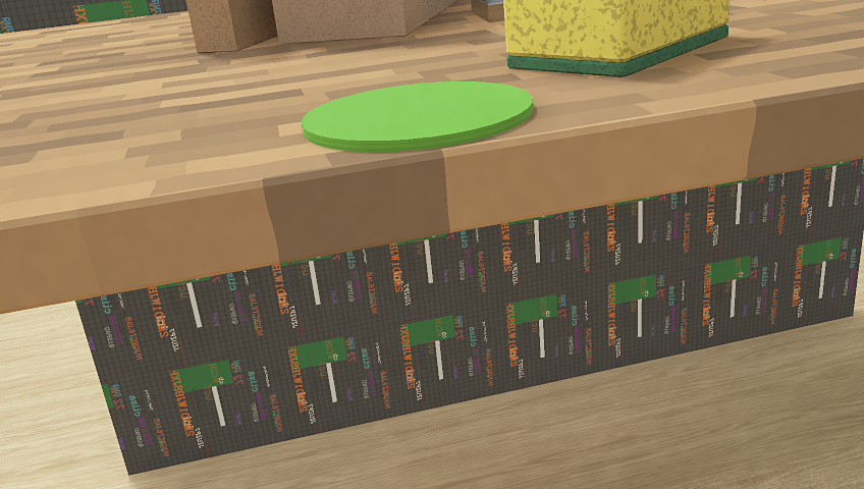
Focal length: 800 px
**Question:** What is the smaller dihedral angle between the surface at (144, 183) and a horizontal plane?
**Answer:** about 0°

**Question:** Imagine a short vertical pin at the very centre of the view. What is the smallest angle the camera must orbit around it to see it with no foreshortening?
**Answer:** about 23°

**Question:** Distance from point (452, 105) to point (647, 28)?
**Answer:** about 10 cm

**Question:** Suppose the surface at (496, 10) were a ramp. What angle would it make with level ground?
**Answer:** about 90°

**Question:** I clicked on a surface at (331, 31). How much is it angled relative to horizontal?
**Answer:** about 90°

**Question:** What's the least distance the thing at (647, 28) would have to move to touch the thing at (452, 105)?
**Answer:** about 4 cm

